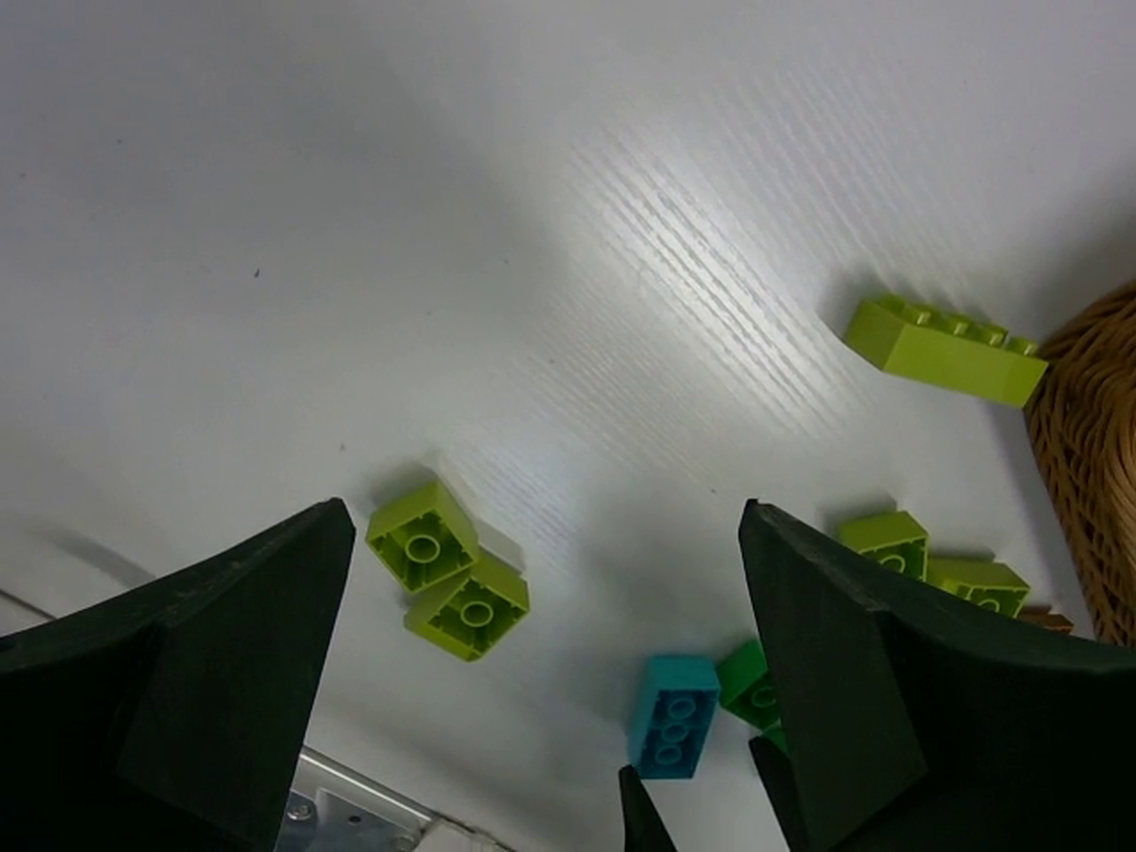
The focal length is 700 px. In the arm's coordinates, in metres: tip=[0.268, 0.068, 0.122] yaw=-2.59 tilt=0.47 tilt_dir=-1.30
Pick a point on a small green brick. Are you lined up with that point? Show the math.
Small green brick: pixel (480, 604)
Where the gripper would land: (509, 347)
Offset right in the picture ~ -0.018 m
Offset up in the picture ~ -0.103 m
Picture right, in the arm's axes = (cos(yaw), sin(yaw)) = (cos(-2.59), sin(-2.59)) = (-0.852, -0.524)
Picture up, in the arm's axes = (-sin(yaw), cos(yaw)) = (0.524, -0.852)
Move = offset right * picture right + offset up * picture up = -0.018 * (-0.852, -0.524) + (-0.103) * (0.524, -0.852) = (-0.039, 0.097) m
Target = tip + move = (0.268, 0.068) + (-0.039, 0.097) = (0.229, 0.165) m
Length of the move = sqrt((-0.039)**2 + 0.097**2) = 0.105 m
Lined up (within 0.02 m)? 0.105 >= 0.02, so no
